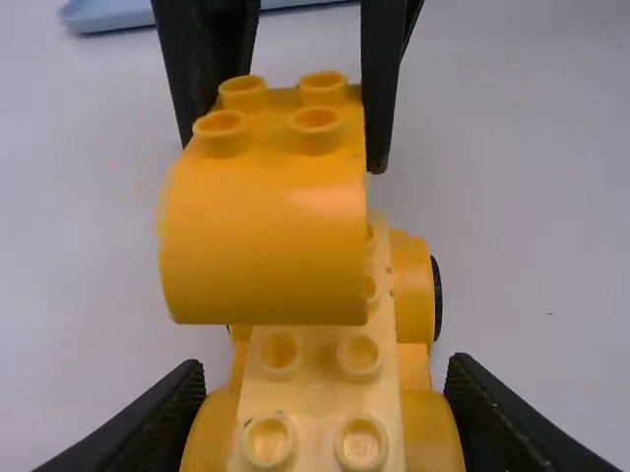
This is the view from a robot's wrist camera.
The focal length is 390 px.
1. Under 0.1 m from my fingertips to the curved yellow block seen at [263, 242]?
Yes.
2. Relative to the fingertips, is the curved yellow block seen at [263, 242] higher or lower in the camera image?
Higher.
